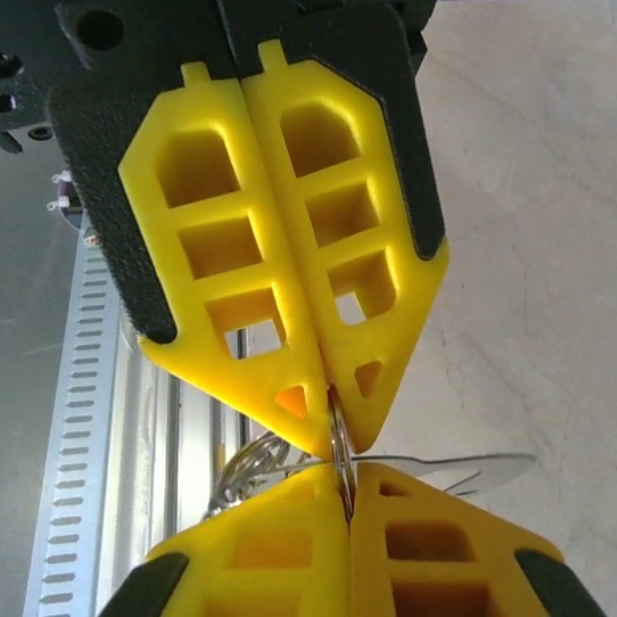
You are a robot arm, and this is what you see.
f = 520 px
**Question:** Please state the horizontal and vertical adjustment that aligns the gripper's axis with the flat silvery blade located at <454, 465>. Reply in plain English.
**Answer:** Move 7.7 centimetres to the right and 19.0 centimetres down.

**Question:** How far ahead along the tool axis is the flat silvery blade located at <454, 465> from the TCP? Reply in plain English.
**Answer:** 20.6 centimetres in the pointing direction.

